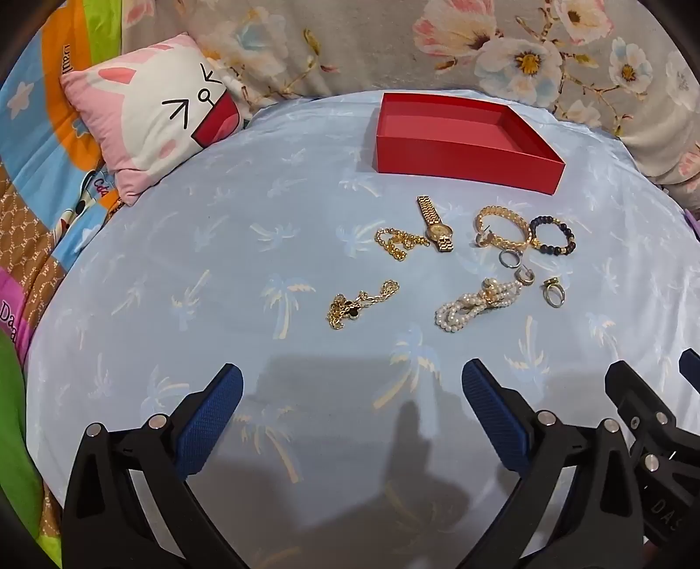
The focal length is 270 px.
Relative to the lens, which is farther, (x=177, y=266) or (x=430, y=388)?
(x=177, y=266)

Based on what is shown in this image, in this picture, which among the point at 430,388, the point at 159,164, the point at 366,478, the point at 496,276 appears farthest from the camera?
the point at 159,164

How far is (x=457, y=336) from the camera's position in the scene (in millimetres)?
164

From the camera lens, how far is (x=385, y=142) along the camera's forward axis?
0.266 metres

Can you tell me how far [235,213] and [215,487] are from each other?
25.8cm

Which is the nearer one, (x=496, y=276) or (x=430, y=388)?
(x=430, y=388)

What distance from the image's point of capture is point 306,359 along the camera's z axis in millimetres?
162

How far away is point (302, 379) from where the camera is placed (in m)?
0.153

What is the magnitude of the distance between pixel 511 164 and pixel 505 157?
1.2cm

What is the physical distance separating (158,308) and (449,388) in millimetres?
237

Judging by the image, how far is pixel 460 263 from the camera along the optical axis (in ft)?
0.664

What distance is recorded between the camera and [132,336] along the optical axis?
0.578ft

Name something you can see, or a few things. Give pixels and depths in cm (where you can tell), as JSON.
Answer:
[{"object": "floral blanket", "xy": [481, 47]}, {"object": "ring", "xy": [553, 293]}, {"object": "gold bangle", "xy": [503, 227]}, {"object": "gold watch", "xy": [435, 224], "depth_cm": 22.4}, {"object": "black bead bracelet", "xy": [553, 236]}, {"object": "empty red tray", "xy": [463, 168], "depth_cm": 27.2}]

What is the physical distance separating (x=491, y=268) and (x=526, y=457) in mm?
169

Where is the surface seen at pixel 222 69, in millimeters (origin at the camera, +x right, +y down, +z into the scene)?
(-319, -535, 454)

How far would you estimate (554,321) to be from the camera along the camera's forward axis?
160 millimetres

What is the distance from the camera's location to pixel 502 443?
2.64 inches

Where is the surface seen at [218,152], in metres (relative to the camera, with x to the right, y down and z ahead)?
(-0.243, -0.243, 0.412)
